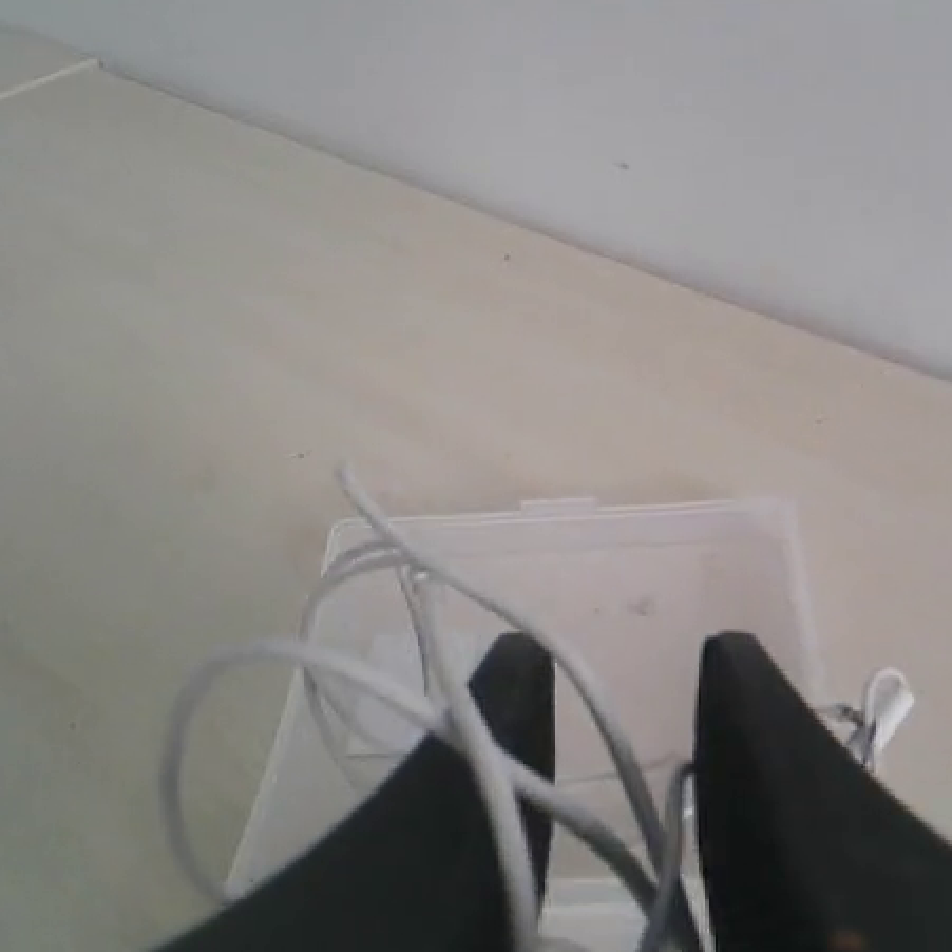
(1) Distance between end-effector fingertips and the case at (644, 566)? Answer in centimetres.
Solution: approx. 12.9 centimeters
